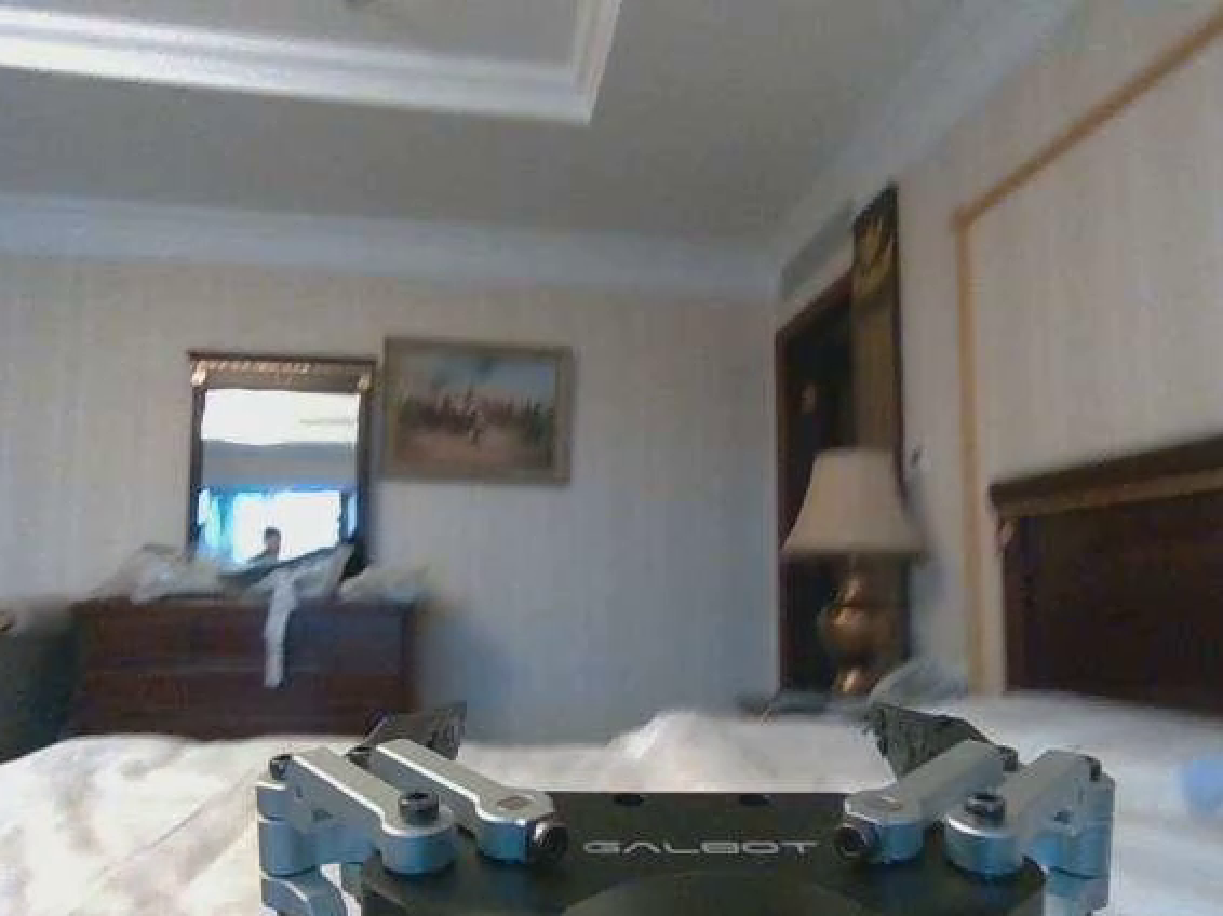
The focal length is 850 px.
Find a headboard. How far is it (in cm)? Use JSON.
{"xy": [1165, 571], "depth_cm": 160.2}
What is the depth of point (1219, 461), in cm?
148.0
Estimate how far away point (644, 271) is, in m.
3.89
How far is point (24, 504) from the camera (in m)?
3.35
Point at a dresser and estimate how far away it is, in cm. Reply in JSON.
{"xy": [176, 668], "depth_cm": 295.9}
